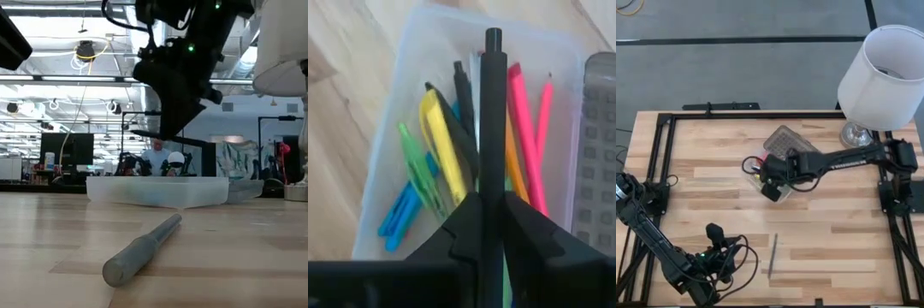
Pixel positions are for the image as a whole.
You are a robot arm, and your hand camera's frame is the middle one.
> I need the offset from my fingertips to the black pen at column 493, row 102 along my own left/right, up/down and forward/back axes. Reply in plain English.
Looks like 0 mm right, 39 mm up and 2 mm forward.
